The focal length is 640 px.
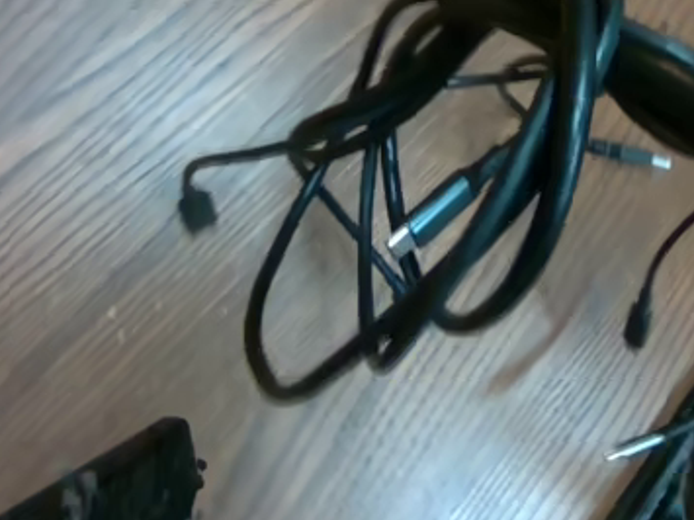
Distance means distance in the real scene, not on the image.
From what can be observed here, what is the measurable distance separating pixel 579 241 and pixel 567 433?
11.2 cm

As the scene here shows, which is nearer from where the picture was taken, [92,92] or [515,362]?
[92,92]

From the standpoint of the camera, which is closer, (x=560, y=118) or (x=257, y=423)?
(x=560, y=118)

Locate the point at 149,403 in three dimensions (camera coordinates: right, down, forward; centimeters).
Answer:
(-8.9, 6.6, 31.4)

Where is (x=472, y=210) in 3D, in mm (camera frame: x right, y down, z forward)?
(69, -27, 341)

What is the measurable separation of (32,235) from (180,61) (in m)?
0.101

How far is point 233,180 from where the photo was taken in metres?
0.317

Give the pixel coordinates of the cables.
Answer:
(433, 190)

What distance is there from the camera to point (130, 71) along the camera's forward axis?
306mm

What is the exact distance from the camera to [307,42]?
32.2 cm

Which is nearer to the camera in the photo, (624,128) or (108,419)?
(108,419)

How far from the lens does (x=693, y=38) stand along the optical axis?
0.368 m

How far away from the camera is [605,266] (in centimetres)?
36.1

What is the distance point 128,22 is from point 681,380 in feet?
1.204

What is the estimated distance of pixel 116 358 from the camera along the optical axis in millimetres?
310

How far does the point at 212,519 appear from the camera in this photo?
12.65 inches

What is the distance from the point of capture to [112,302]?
309 mm

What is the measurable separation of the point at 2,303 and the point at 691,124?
29.4cm
